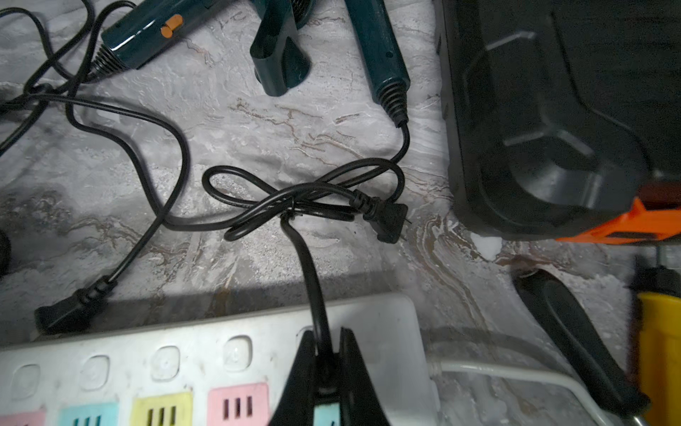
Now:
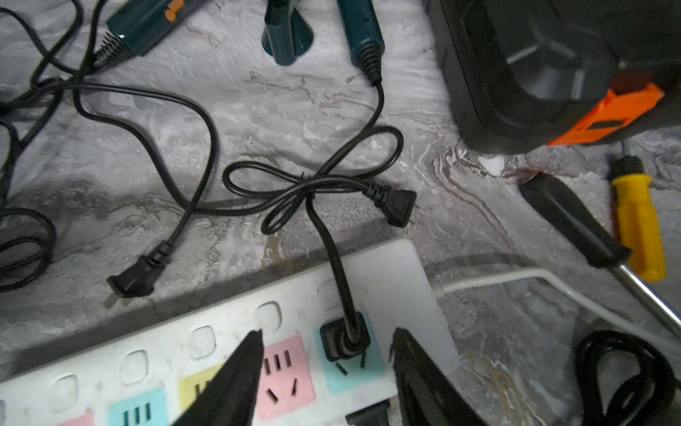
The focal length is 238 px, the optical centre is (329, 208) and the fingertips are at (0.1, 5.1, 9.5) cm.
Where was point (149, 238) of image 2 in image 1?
[100, 265]
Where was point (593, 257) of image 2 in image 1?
[598, 395]
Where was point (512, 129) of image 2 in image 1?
[504, 221]
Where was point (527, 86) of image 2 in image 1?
[523, 180]
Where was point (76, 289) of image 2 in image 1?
[20, 307]
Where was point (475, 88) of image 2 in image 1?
[467, 160]
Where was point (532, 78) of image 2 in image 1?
[530, 172]
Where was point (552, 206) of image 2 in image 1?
[551, 317]
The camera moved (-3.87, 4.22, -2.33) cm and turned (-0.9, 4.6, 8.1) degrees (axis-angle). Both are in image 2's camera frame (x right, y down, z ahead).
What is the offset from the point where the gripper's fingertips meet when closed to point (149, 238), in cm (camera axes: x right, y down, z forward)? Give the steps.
Match in image 1: (100, 265)
Lens distortion: small
Without the rotation = (100, 265) rotated by (0.9, -4.6, -8.1) degrees = (73, 301)
Shift in x = 73 - 149 = -76 px
Pixels from centre = 73 - 329 = -256 px
Depth = (focal length · move right - pixels from centre · move ahead) / shift = (238 · (-3.87) - (-256) · (-2.33)) / (-76) = (-921.06 - 596.48) / (-76) = -1517.54 / (-76) = 20.0 cm
Right of the camera = (x - centre x) · depth / focal length = (149 - 329) · 20.0 / 238 = -15.1 cm
Down from the camera = (y - centre y) · depth / focal length = (238 - 208) · 20.0 / 238 = 2.5 cm
Offset = (right, down, depth) - fingertips = (-15.1, 2.5, 20.0) - (0.1, 5.1, 9.5) = (-15.2, -2.6, 10.5) cm
Between the fingers? no
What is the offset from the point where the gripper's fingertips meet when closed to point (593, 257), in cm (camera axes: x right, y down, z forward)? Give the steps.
Match in image 1: (598, 395)
Lens distortion: small, but non-square pixels can throw off triangulation
Depth ≈ 17.4 cm
Right of the camera ≈ 19.3 cm
Down from the camera ≈ 3.3 cm
Offset = (right, down, depth) - fingertips = (19.3, 3.3, 17.4) - (0.1, 5.1, 9.5) = (19.2, -1.8, 7.9) cm
Between the fingers? no
